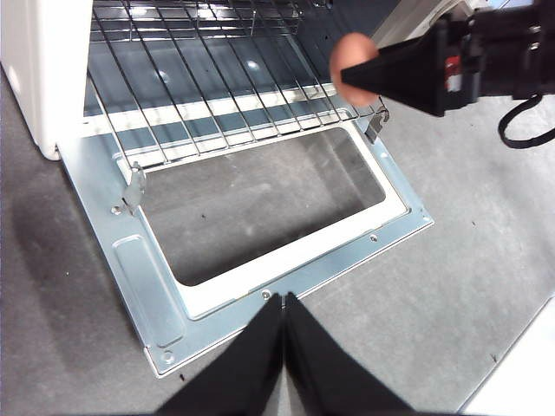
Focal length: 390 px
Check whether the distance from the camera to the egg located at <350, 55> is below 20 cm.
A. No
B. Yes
A
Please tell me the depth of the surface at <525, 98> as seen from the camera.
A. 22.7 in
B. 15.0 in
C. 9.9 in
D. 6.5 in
C
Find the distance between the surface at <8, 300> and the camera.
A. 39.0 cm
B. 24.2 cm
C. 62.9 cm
B
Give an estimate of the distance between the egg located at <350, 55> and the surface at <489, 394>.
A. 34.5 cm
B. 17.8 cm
A
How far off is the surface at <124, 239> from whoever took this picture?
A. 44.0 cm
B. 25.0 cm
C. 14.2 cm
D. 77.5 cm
B
